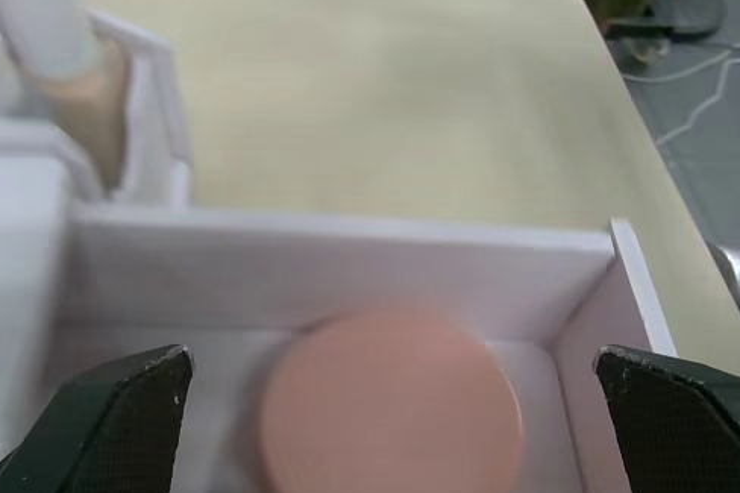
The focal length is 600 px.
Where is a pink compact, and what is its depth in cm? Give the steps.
Pixel: (391, 430)
Edge pixels: (268, 476), (516, 405)
Apparent size = √((516 − 268)² + (476 − 405)²) = 258 px
Real size ≈ 5.0 cm
Distance from the camera = focal length × real size ÷ apparent size = 600 × 5.0 ÷ 258 = 11.6 cm
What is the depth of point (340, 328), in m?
0.126
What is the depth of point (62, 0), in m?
0.175
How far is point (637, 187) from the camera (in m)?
0.297
